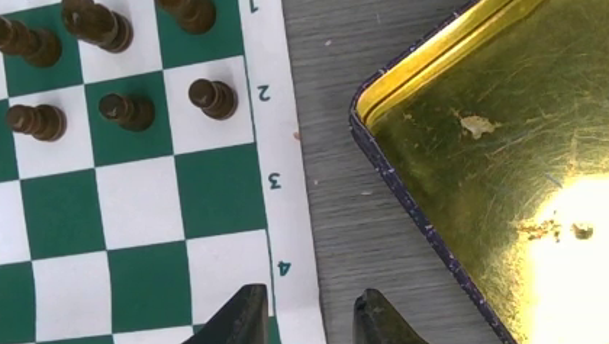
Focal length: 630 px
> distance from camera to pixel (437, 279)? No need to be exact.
The estimated depth of pixel (437, 279) from the camera is 25 centimeters.
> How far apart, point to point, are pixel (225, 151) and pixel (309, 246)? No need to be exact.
Between pixel (225, 151) and pixel (309, 246), the distance is 5 centimeters.
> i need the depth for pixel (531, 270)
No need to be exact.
From the viewpoint of this photo, pixel (531, 270) is 24 centimeters away.
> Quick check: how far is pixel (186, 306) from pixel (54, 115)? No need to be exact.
The Euclidean distance from pixel (186, 306) to pixel (54, 115) measures 10 centimeters.
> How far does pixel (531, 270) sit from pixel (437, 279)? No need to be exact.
The segment joining pixel (437, 279) and pixel (531, 270) has a length of 4 centimeters.
